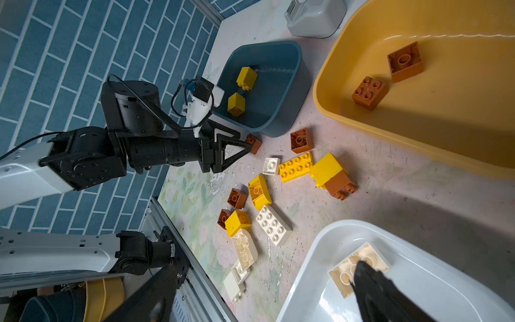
1. Suppose someone mistakenly exchanged the positions of the yellow lego at <295, 168> and the brown lego at <405, 59>. Would the brown lego at <405, 59> end up on the right or left of the yellow lego at <295, 168> from this camera's view?
A) right
B) left
B
2. If y coordinates were measured upward from the bottom edge of the photo, which of the yellow lego at <295, 168> or the yellow brick at <247, 76> would have the smaller y?
A) the yellow brick
B) the yellow lego
B
3. If someone looked at this image through the back of the sheet, on which side of the brown lego at <405, 59> would they see the yellow brick at <247, 76>, right or left?
A) right
B) left
A
